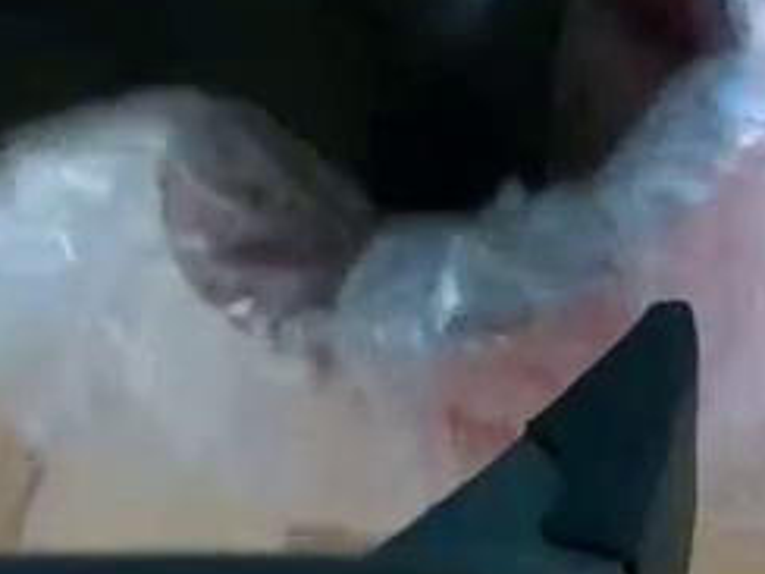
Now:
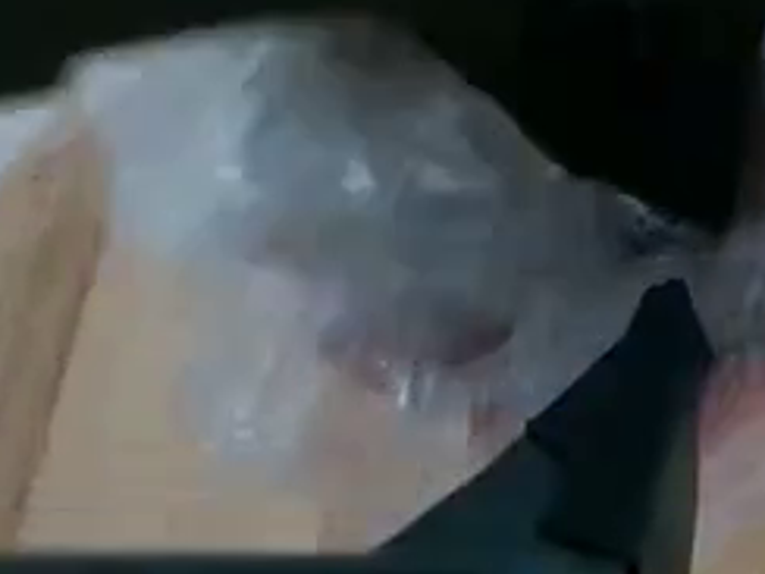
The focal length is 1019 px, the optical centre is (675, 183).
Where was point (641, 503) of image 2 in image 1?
on the gripper
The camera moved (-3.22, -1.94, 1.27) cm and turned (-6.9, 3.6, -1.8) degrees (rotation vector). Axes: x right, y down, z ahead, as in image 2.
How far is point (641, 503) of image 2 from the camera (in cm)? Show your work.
In image 1: it moves with the camera, so can't triangulate
Depth ~ 6.5 cm
